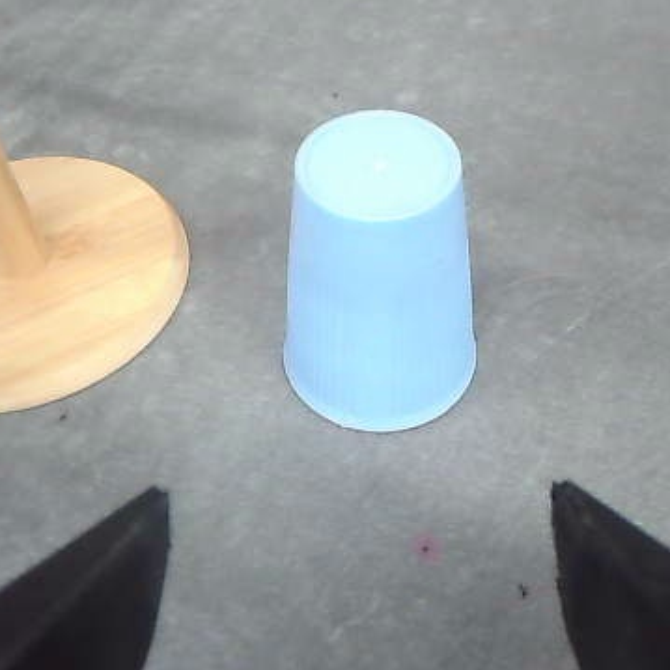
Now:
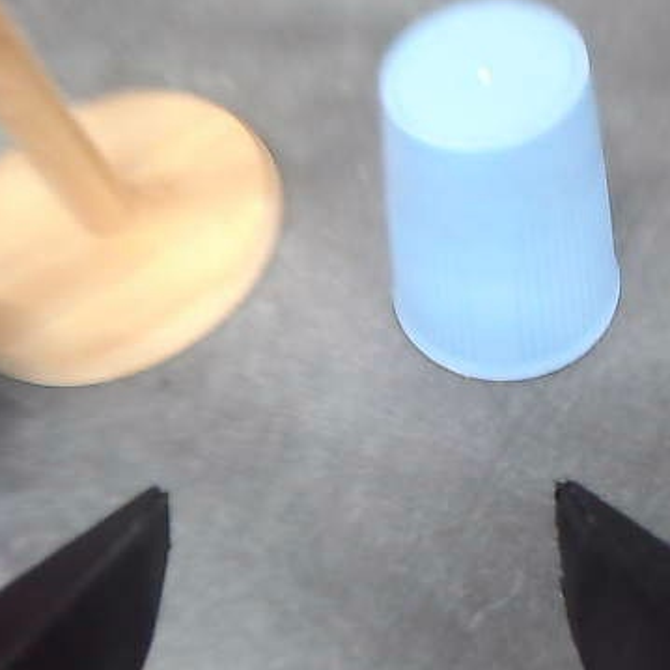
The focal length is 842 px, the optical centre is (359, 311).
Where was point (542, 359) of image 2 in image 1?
[408, 413]
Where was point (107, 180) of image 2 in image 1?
[29, 227]
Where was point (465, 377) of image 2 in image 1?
[341, 427]
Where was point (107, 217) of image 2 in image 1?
[23, 262]
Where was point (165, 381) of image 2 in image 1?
[64, 415]
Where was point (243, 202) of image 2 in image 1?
[154, 261]
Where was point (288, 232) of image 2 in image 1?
[191, 292]
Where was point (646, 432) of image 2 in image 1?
[490, 480]
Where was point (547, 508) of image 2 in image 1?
[404, 540]
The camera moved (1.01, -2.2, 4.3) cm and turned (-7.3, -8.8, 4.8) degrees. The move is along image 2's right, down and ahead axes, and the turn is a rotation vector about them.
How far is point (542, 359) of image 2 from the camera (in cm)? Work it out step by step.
In image 1: (408, 413)
Lens distortion: small
Without the rotation = (408, 413) rotated by (7.3, 8.8, -4.8) degrees = (543, 296)
Disparity in y = 296 - 359 = -63 px
Pixels from centre = 296 - 311 = -15 px
Depth = (focal length × move down - pixels from centre × move ahead) / disparity = (842 × (-2.2) - (-15) × 4.3) / (-63) = (-1852.4 - (-64.5)) / (-63) = -1787.9 / (-63) = 28.4 cm
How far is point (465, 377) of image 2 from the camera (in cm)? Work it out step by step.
In image 1: (341, 427)
Lens distortion: small
Without the rotation = (341, 427) rotated by (7.3, 8.8, -4.8) degrees = (476, 315)
Disparity in y = 315 - 377 = -62 px
Pixels from centre = 315 - 311 = 4 px
Depth = (focal length × move down - pixels from centre × move ahead) / disparity = (842 × (-2.2) - 4 × 4.3) / (-62) = (-1852.4 - 17.2) / (-62) = -1869.6 / (-62) = 30.2 cm
